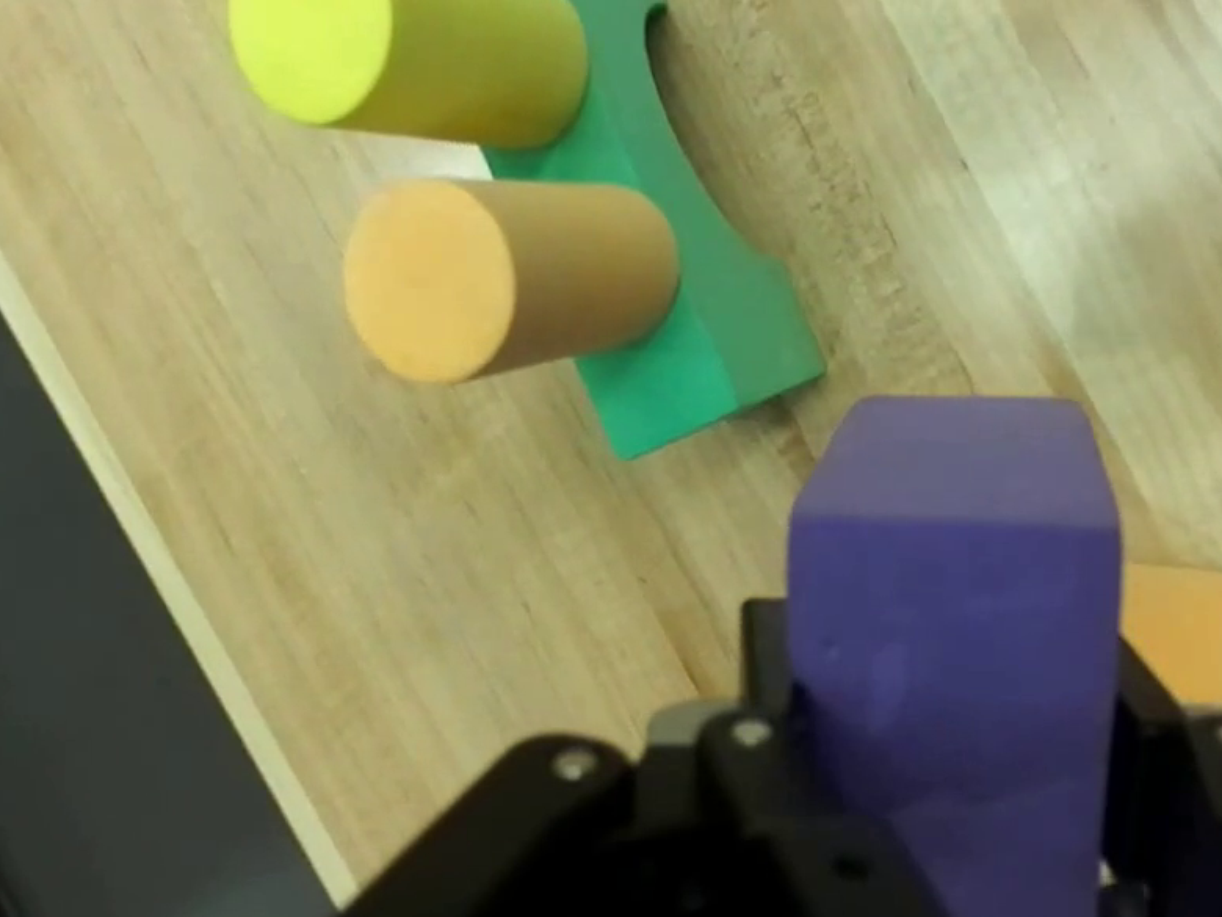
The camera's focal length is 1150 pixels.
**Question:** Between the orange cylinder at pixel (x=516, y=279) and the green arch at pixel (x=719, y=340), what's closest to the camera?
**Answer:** The orange cylinder

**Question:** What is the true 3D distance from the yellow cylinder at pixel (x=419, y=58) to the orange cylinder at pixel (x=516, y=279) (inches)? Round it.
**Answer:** 2 in

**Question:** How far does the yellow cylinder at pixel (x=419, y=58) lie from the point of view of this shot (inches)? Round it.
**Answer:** 8 in

